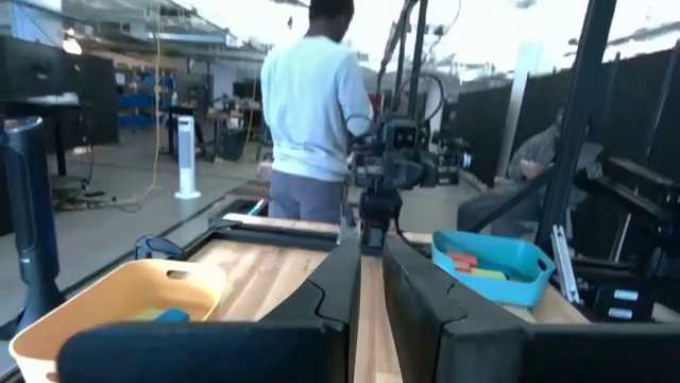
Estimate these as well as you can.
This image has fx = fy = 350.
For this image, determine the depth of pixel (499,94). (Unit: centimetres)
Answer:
392.7 cm.
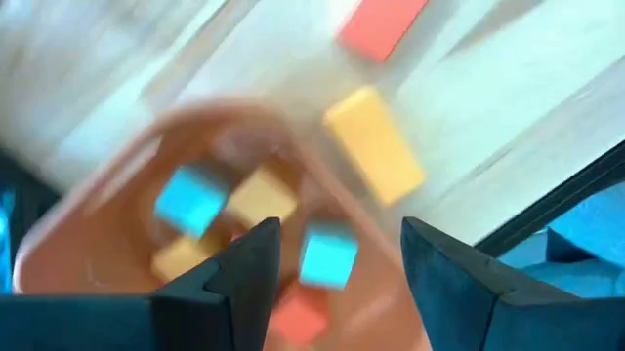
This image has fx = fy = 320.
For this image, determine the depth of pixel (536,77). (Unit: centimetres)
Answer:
19.4 cm.
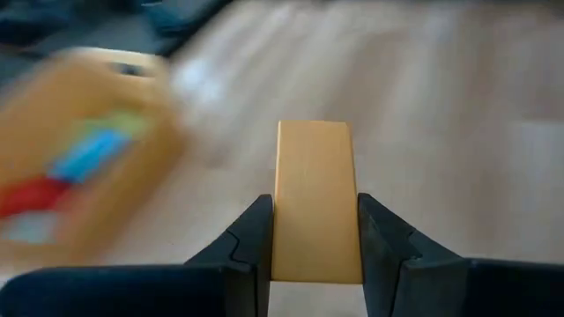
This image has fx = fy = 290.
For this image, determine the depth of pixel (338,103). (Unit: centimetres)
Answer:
28.2 cm.
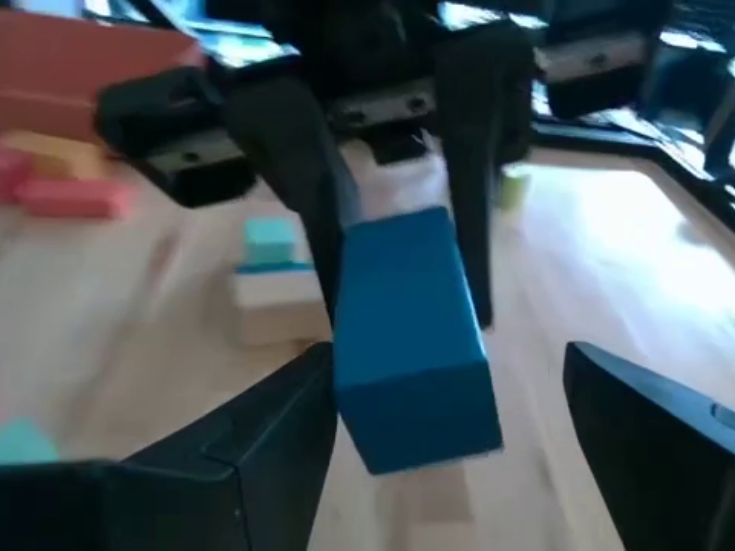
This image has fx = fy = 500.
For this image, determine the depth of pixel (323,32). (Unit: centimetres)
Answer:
15.7 cm.
